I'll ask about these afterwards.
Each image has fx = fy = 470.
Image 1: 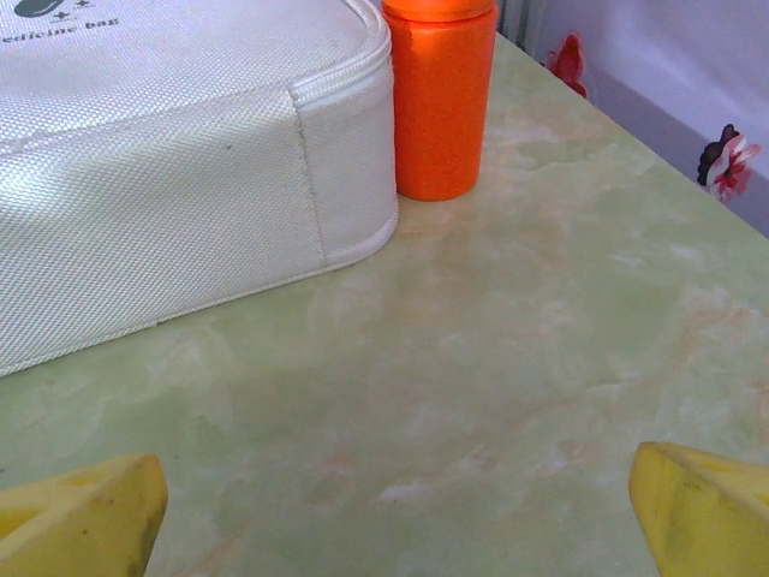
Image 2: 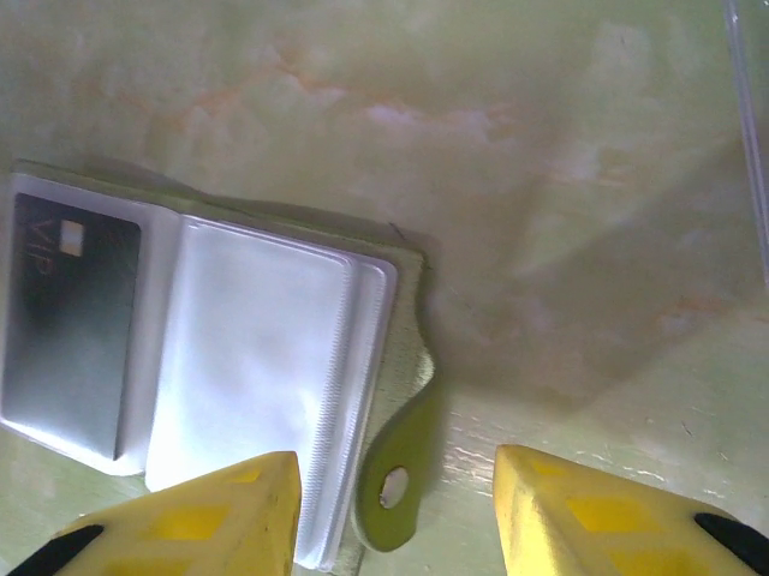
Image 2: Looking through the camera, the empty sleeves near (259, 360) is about 14.3cm away.
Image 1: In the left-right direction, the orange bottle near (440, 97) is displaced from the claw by 2.1cm right.
